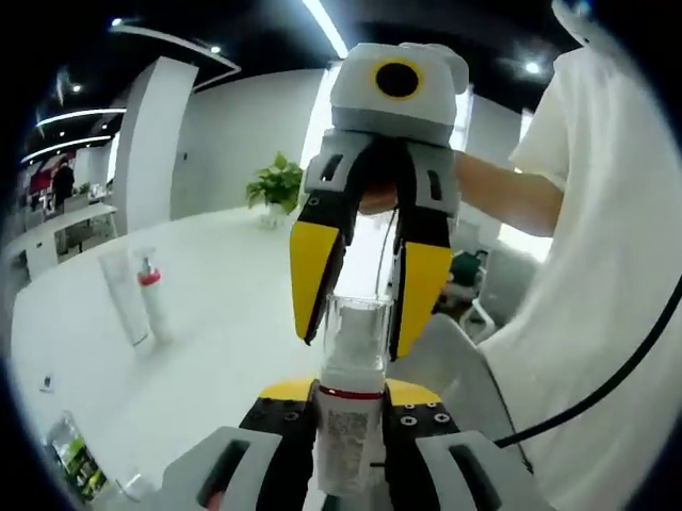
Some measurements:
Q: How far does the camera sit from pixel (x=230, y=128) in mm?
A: 2126 millimetres
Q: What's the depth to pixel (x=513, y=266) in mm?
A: 1122 millimetres
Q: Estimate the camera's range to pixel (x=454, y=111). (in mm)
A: 93 millimetres
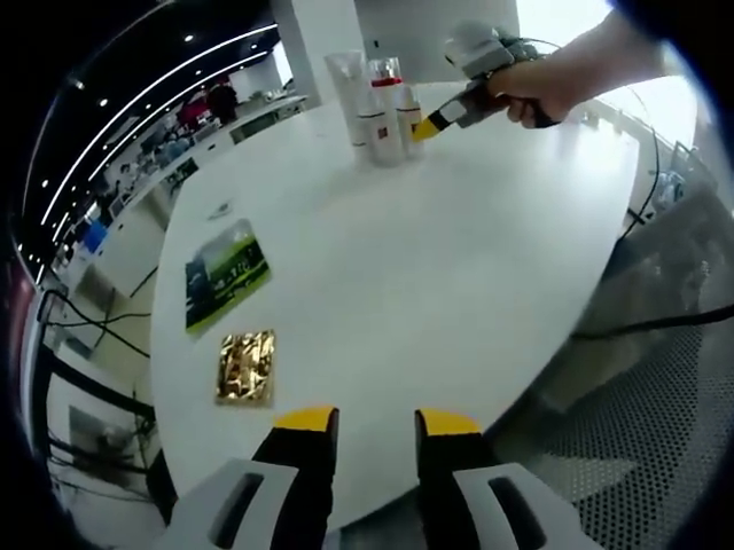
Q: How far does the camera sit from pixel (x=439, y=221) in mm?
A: 227 millimetres
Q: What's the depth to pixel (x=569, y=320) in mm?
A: 148 millimetres
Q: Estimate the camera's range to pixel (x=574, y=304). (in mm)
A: 154 millimetres
